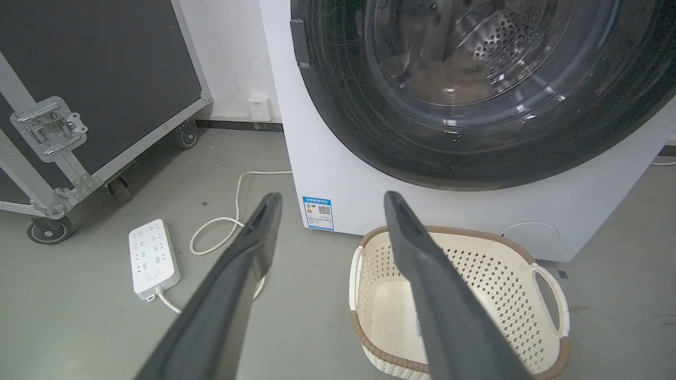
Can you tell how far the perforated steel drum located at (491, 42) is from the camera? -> about 365 millimeters
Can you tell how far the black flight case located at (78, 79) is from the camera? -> about 633 millimeters
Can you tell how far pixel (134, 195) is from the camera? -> about 904 millimeters
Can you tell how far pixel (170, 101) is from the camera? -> about 941 millimeters
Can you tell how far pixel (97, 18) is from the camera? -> about 651 millimeters
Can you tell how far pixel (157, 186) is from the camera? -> about 934 millimeters
